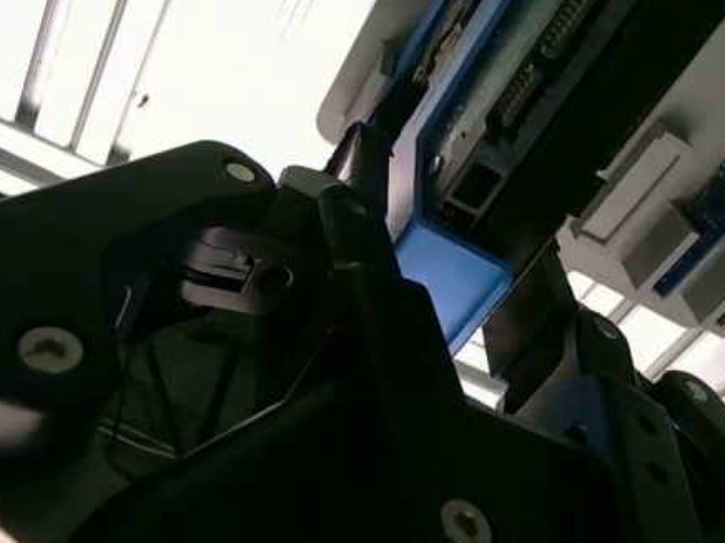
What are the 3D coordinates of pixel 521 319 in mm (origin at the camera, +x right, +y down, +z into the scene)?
(32, 10, 131)

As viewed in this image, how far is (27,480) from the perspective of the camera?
0.209 ft

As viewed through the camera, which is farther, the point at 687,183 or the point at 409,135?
the point at 687,183

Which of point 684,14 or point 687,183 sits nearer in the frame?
point 684,14

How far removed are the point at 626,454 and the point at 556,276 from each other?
0.053 meters

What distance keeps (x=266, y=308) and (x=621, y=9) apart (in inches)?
2.82

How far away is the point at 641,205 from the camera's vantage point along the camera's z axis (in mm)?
266

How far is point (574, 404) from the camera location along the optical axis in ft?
0.332

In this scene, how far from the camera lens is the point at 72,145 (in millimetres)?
287

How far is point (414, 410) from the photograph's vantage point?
74 mm

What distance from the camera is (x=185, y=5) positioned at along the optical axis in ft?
0.823

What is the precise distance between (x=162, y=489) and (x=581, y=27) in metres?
0.087

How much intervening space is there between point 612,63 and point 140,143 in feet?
0.753

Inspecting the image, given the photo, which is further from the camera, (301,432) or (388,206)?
(388,206)

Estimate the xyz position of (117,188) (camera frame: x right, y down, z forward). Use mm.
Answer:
(-33, -11, 90)

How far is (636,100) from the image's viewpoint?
0.102 meters

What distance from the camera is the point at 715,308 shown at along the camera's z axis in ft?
0.900

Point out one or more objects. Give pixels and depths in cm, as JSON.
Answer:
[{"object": "disk", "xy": [534, 47], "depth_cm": 10.6}]
